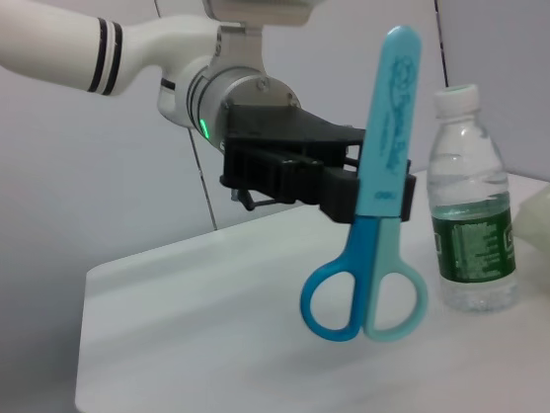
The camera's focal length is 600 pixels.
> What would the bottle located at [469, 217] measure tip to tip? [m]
0.179 m
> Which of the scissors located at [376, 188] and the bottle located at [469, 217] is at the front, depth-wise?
the scissors
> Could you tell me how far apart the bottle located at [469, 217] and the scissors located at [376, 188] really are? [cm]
18.7 cm
